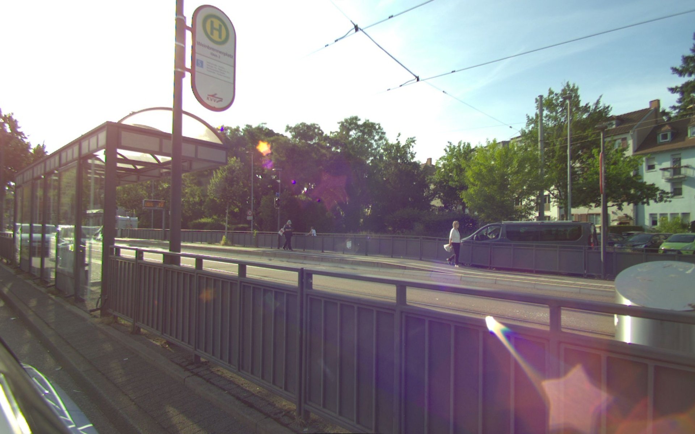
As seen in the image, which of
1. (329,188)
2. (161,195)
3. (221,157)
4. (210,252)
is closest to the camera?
(221,157)

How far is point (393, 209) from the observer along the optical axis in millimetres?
32459

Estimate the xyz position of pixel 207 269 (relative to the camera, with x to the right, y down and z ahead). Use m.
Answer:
(-4.92, 1.91, 13.21)

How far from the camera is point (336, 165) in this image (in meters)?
31.6

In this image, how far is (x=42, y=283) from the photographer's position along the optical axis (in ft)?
24.8

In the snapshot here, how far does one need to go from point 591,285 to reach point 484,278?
8.25ft

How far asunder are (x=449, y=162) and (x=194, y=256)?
2391cm

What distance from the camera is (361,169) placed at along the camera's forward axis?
100 feet

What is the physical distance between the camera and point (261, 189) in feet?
148

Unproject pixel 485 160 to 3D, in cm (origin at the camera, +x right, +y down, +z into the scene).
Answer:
(965, -366, 2435)

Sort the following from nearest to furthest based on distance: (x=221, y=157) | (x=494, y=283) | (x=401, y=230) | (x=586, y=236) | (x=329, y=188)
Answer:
(x=221, y=157) → (x=494, y=283) → (x=586, y=236) → (x=401, y=230) → (x=329, y=188)

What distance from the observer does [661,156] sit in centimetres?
3871

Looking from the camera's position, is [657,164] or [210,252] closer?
[210,252]

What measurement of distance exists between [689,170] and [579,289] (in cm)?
4102

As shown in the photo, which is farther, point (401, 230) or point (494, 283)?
point (401, 230)

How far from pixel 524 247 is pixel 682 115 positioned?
49918 mm

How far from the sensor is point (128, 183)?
945 centimetres

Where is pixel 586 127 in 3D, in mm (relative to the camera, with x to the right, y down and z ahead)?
(24270, -8566, 35840)

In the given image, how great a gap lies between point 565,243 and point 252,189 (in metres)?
36.1

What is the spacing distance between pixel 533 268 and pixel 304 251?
1131 centimetres

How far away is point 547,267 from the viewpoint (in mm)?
11863

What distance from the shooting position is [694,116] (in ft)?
130

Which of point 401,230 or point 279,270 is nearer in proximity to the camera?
point 279,270
